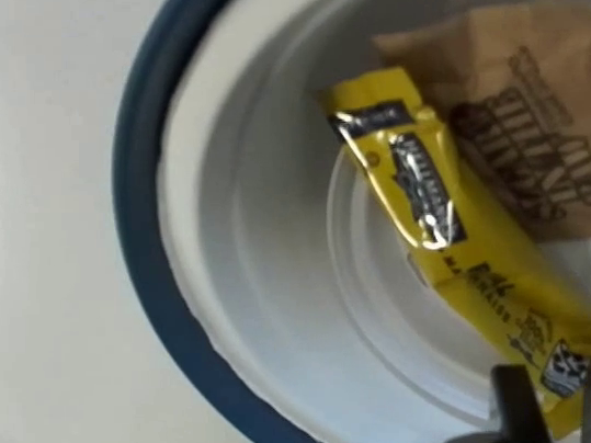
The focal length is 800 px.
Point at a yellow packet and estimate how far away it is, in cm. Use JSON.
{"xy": [468, 242], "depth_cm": 15.8}
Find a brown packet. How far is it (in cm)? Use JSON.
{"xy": [560, 123], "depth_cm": 13.7}
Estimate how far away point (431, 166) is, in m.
0.146
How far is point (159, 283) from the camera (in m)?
0.170
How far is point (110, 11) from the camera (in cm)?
19.4
